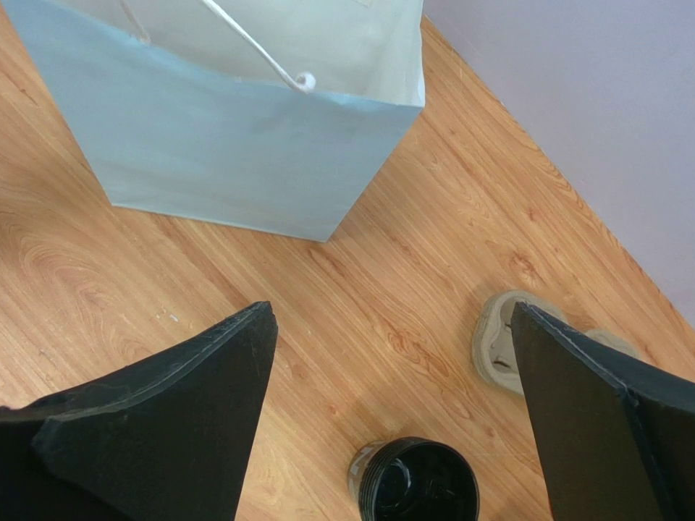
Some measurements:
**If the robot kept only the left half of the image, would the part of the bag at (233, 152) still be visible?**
yes

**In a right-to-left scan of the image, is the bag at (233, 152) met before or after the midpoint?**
after

